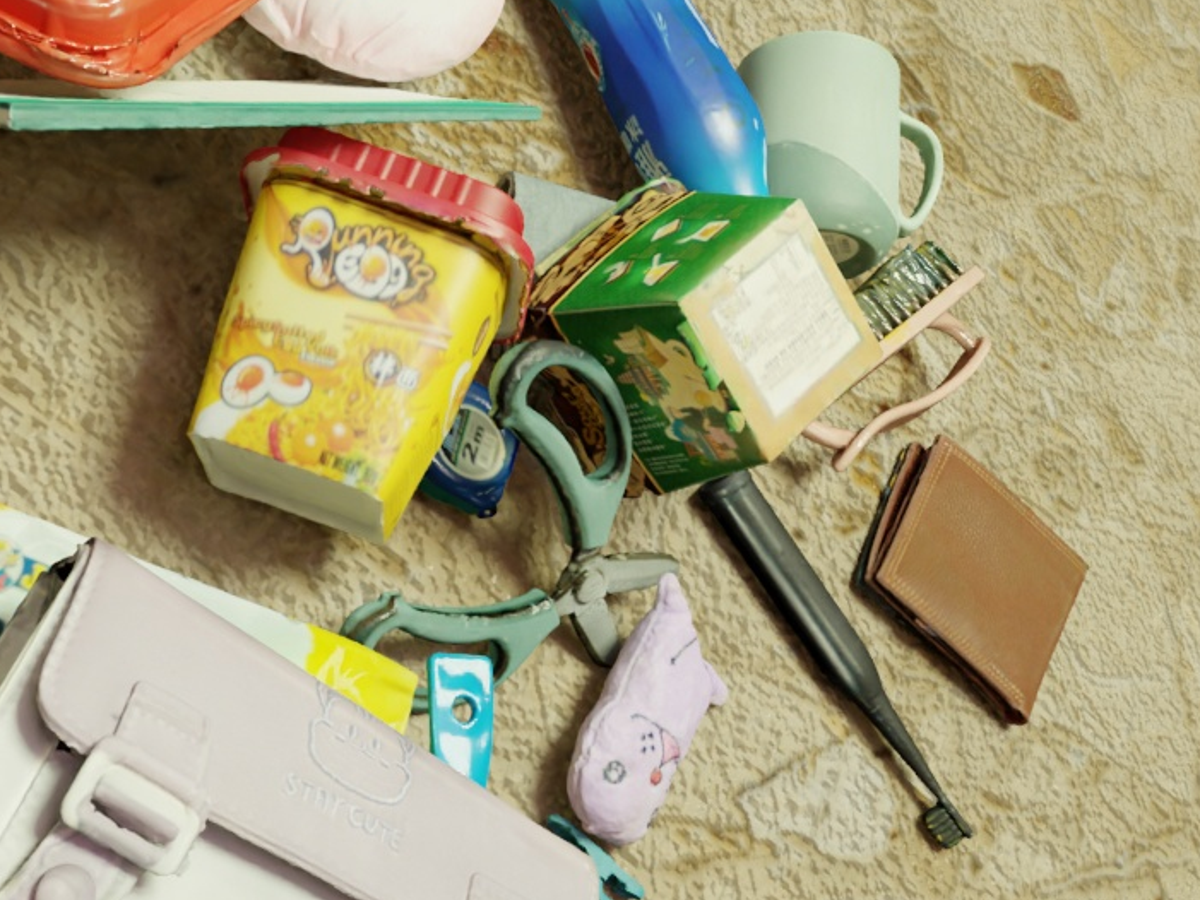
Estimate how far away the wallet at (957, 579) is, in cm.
80.7
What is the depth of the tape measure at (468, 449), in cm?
67.0
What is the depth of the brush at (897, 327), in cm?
79.3
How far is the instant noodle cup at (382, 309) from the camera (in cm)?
60.0
